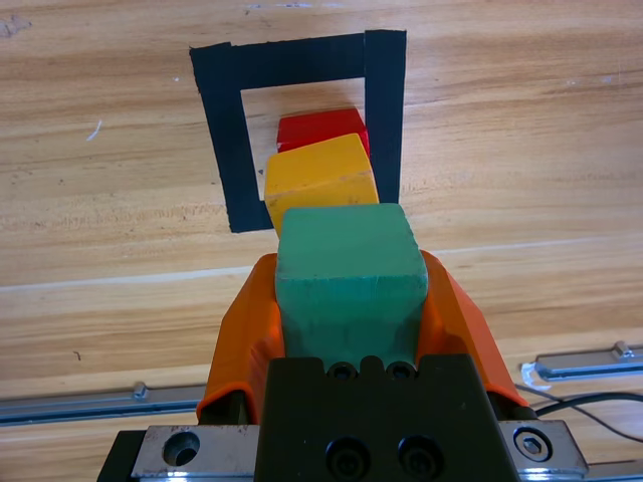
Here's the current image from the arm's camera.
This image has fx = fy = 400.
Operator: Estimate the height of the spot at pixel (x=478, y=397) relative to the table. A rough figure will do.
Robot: 165 mm.
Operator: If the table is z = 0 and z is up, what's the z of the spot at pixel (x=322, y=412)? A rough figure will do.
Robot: 166 mm.
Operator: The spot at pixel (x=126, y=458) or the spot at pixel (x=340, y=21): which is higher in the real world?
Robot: The spot at pixel (x=126, y=458).
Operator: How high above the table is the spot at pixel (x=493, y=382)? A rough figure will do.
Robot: 156 mm.
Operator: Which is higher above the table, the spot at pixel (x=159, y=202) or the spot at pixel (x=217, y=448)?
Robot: The spot at pixel (x=217, y=448).
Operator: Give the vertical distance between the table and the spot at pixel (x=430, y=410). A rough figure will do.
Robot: 167 mm.
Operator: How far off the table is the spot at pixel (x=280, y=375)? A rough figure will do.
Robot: 157 mm.
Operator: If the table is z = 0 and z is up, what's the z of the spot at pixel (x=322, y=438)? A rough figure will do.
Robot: 171 mm.
